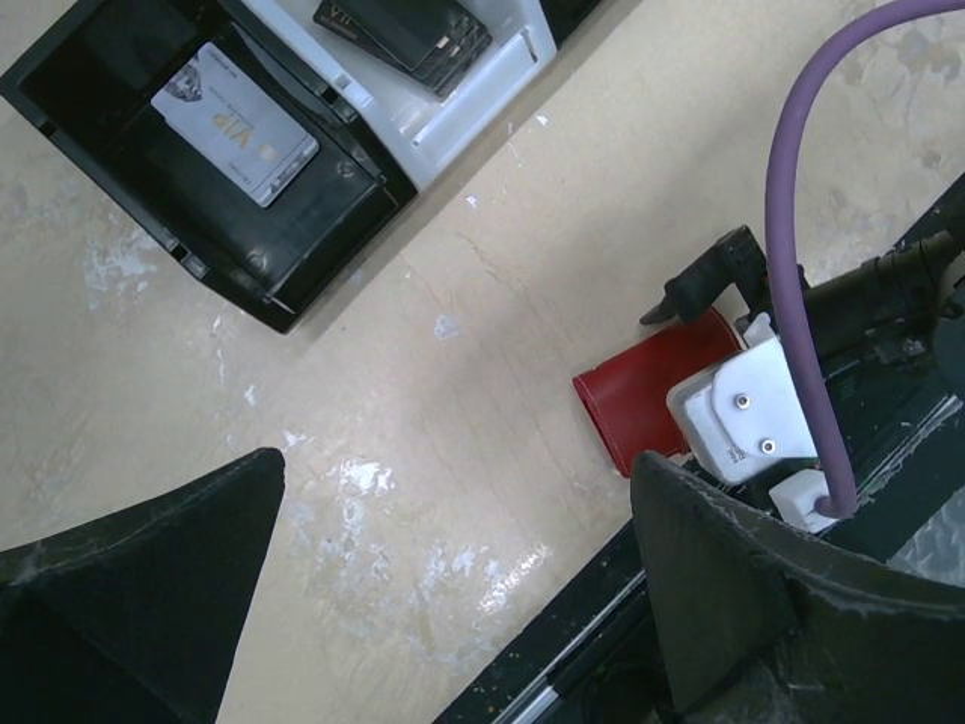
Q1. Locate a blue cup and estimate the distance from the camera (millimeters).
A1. Blue cup not visible.

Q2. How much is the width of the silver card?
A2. 55mm.

